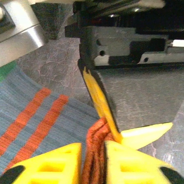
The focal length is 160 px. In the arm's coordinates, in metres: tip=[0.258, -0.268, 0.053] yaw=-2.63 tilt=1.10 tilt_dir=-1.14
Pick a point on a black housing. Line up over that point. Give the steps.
Black housing: at (145, 94)
Where the gripper would land: (90, 152)
Error right in the picture ≈ 0.023 m
Error up in the picture ≈ 0.019 m
Picture right, in the arm's axes = (cos(yaw), sin(yaw)) = (cos(-2.63), sin(-2.63)) = (-0.872, -0.490)
Picture up, in the arm's axes = (-sin(yaw), cos(yaw)) = (0.490, -0.872)
Move = error right × picture right + error up × picture up = 0.023 × (-0.872, -0.490) + 0.019 × (0.490, -0.872) = (-0.011, -0.028) m
Target = tip + move = (0.258, -0.268) + (-0.011, -0.028) = (0.247, -0.296) m
Length of the move = √((-0.011)² + (-0.028)²) = 0.030 m
Already lined up (within 0.02 m)? 0.030 ≥ 0.02, so no
